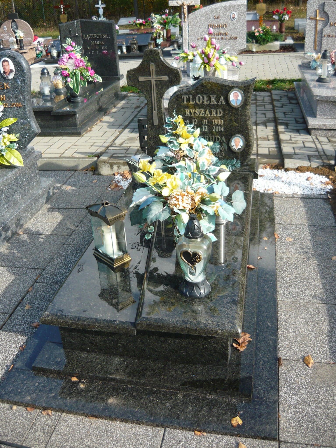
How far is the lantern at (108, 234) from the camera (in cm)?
203.3
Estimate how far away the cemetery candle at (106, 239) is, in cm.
203.3
